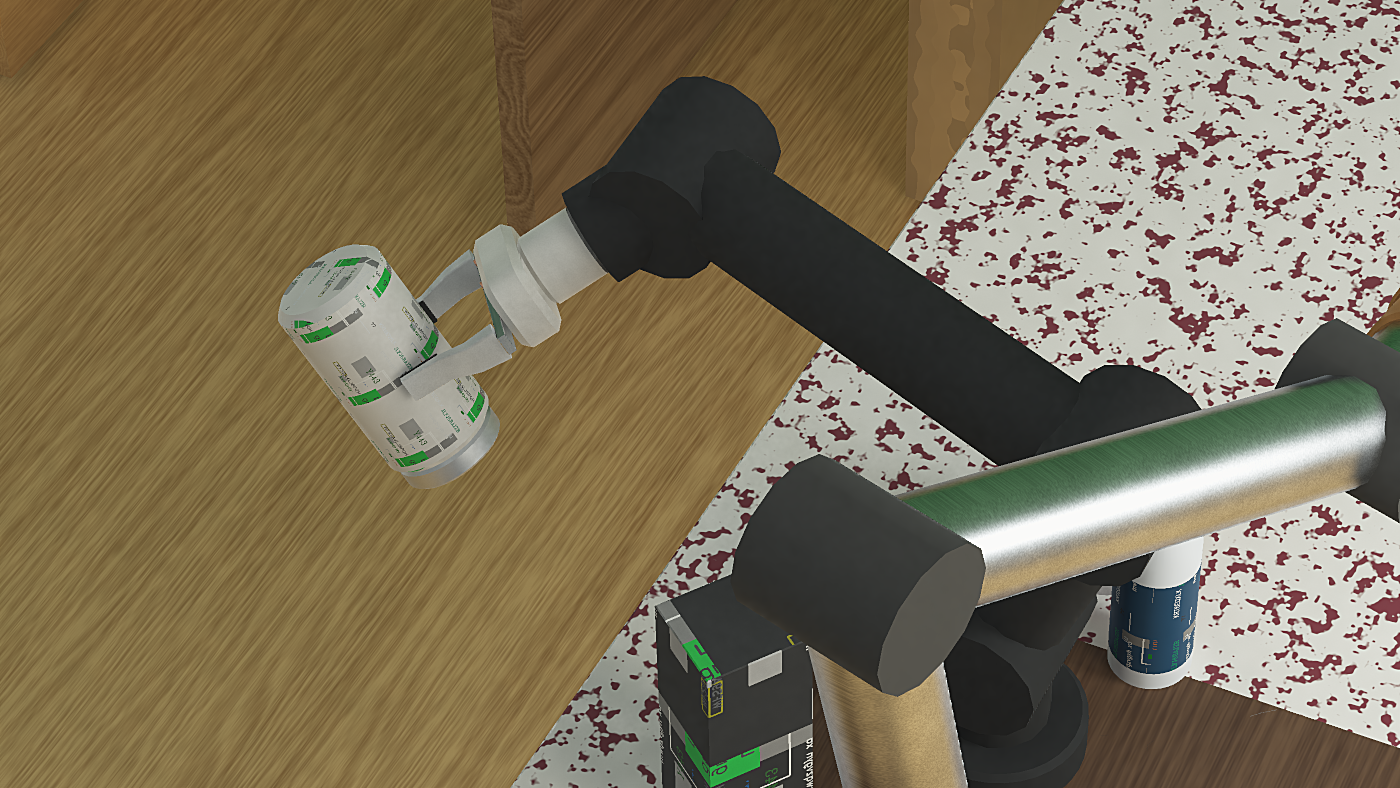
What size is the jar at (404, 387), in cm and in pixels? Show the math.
Physical span ≈ 16.3 cm
Edge pixels: (312, 264), (467, 471)
Span in the image = √((467 − 312)² + (471 − 264)²) = 259 px
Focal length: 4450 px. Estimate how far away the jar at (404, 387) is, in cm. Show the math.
Distance from the camera = focal length × physical span ÷ span in the image = 4450 × 16.3 ÷ 259 = 280.1 cm
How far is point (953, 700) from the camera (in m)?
2.693
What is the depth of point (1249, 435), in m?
2.236
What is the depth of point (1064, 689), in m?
2.765
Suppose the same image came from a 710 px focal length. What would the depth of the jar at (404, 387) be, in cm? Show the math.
Distance from the camera = focal length × physical span ÷ span in the image = 710 × 16.3 ÷ 259 = 44.7 cm
